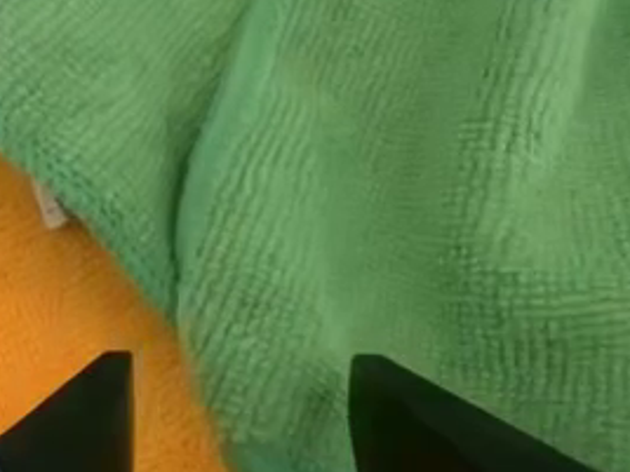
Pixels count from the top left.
Can you measure pixel <330, 151> to pixel <588, 99> (meters)? 0.044 m
Pixel <478, 299> is how far from the camera (meters)? 0.126 m
From where this photo was taken, how far away is pixel <76, 73> (meters)? 0.123 m
Need depth of pixel <445, 85> from the camera. [meters] 0.139 m
Estimate the camera's range to pixel <153, 332>. [meters] 0.127 m
How far off is pixel <588, 99> from whoever took this picture (meters)? 0.142 m
